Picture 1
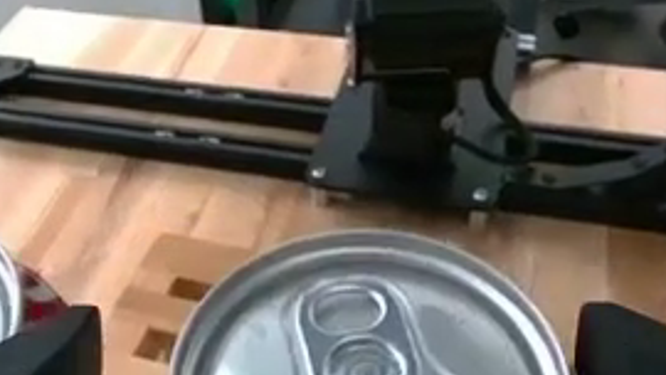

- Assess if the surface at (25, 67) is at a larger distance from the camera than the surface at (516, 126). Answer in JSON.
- {"estimate": true}
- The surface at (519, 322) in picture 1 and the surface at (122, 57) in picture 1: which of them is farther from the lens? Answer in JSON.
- {"estimate": "surface at (122, 57) in picture 1"}
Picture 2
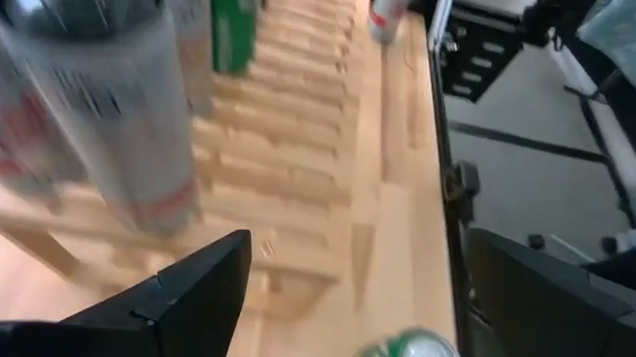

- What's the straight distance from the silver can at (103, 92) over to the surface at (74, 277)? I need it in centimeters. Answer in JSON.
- {"estimate_cm": 32.7}
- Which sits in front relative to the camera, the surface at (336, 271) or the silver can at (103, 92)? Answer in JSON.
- {"estimate": "silver can at (103, 92)"}
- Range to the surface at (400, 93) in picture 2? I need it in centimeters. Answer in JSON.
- {"estimate_cm": 63.3}
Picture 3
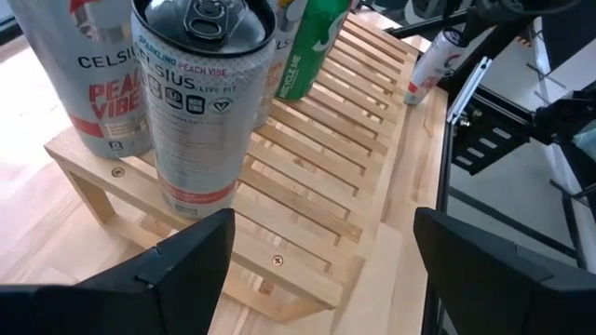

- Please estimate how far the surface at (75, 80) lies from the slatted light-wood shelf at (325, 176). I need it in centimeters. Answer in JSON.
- {"estimate_cm": 20.6}
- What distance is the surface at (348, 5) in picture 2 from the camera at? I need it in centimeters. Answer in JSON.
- {"estimate_cm": 44.9}
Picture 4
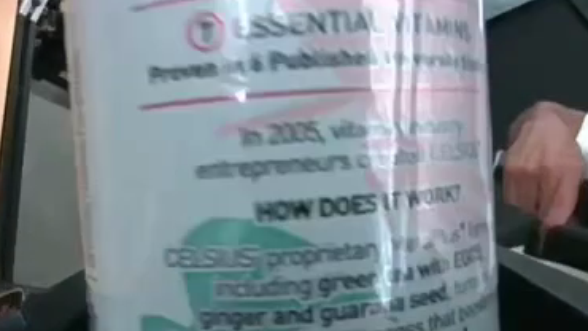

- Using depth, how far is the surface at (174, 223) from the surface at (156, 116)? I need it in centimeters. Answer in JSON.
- {"estimate_cm": 1.3}
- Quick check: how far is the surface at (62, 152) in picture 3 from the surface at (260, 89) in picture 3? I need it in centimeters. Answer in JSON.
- {"estimate_cm": 18.6}
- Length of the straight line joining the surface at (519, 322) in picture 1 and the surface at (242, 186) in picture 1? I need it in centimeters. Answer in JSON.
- {"estimate_cm": 46.6}
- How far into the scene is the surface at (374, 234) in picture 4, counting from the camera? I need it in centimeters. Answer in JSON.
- {"estimate_cm": 6.2}
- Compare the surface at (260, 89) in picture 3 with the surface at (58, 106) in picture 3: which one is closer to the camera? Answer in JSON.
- {"estimate": "surface at (260, 89) in picture 3"}
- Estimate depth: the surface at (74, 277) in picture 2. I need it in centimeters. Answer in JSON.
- {"estimate_cm": 37.2}
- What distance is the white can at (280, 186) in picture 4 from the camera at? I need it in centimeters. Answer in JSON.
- {"estimate_cm": 6.0}
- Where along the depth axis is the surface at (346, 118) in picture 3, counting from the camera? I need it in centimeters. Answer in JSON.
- {"estimate_cm": 35.1}
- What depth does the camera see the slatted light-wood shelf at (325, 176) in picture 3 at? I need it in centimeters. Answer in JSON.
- {"estimate_cm": 29.5}
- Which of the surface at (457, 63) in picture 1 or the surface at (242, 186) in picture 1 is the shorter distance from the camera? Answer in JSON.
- {"estimate": "surface at (457, 63) in picture 1"}
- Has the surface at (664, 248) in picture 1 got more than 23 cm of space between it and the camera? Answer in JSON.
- {"estimate": true}
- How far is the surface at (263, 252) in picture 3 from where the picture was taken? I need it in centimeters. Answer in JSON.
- {"estimate_cm": 23.5}
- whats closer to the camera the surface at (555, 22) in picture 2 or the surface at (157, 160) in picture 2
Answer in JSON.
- {"estimate": "surface at (157, 160) in picture 2"}
